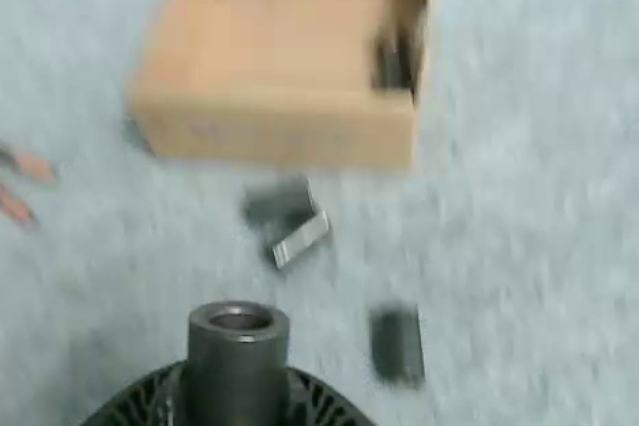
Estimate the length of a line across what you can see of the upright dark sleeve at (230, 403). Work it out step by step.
True span ~ 2.0 cm
Edges: (180, 396), (284, 412)
Span in pixels = sqrt((284 - 180)**2 + (412 - 396)**2) = 105 px
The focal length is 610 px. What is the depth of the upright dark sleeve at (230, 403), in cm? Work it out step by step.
Depth = focal length * true span / span in pixels = 610 * 2.0 / 105 = 11.6 cm
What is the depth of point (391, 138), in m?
0.31
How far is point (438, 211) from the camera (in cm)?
31.4
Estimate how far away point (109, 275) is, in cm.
34.0
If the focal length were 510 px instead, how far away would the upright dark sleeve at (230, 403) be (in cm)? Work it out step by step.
Depth = focal length * true span / span in pixels = 510 * 2.0 / 105 = 9.7 cm
